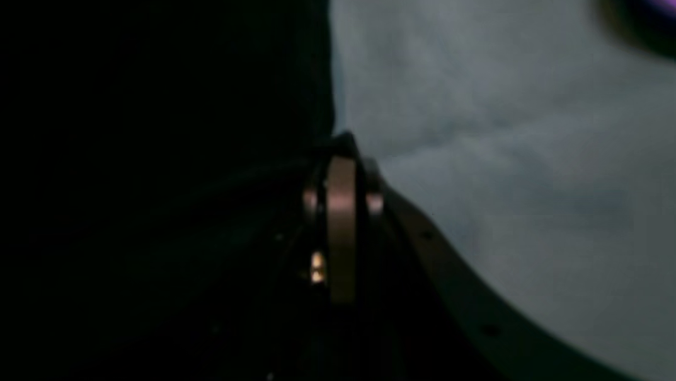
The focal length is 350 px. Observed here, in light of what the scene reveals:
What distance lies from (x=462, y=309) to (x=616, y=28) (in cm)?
12.9

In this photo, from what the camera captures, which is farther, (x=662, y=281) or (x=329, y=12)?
(x=329, y=12)

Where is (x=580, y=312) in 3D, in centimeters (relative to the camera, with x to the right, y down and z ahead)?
(8.5, 4.3, 11.6)

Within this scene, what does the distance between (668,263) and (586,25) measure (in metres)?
0.089

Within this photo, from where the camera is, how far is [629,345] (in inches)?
4.36

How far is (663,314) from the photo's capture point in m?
0.109

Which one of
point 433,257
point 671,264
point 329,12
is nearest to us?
point 433,257

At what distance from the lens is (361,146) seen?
0.144 meters

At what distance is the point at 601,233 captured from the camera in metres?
0.117

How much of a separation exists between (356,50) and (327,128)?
0.038 meters

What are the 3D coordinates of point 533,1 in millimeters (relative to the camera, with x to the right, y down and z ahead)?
(75, -73, 131)

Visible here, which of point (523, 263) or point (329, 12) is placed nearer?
point (523, 263)

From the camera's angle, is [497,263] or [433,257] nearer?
[433,257]

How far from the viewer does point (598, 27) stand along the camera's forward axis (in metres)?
0.124

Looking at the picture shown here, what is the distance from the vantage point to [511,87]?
130mm

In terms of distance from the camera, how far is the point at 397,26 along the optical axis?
0.475 feet

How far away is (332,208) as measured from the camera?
94 mm

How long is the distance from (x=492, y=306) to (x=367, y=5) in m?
0.135

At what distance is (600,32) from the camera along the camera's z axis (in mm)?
123

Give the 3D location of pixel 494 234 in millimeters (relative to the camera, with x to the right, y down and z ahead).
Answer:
(59, 17, 127)

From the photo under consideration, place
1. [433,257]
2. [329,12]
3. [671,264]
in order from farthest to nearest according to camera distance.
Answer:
1. [329,12]
2. [671,264]
3. [433,257]

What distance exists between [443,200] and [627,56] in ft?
0.272
